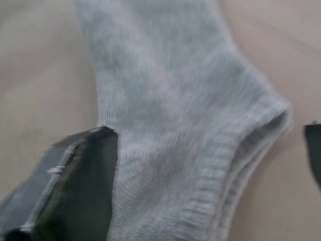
### Measure the straight-line distance from the cuffs near x=249, y=139 to the spot at pixel x=10, y=67. [inches]
roughly 5.8 inches

### Going by depth from the camera, is the spot at pixel x=10, y=67 the nearer one relative to the spot at pixel x=228, y=212? (Y/N)
N

### Need the closer of the spot at pixel x=1, y=14 and the cuffs near x=249, y=139 to the camera.
Looks like the cuffs near x=249, y=139.

### Which is further into the scene, the spot at pixel x=208, y=233 or the spot at pixel x=232, y=115?
That would be the spot at pixel x=232, y=115.

### Say the depth of the spot at pixel x=248, y=14. [inches]
6.6 inches from the camera.

### dist the spot at pixel x=169, y=75 to the spot at pixel x=232, y=115 in inches?
About 1.7 inches apart.

### Give me the depth of the spot at pixel x=169, y=75. [inches]
Estimated at 6.5 inches.

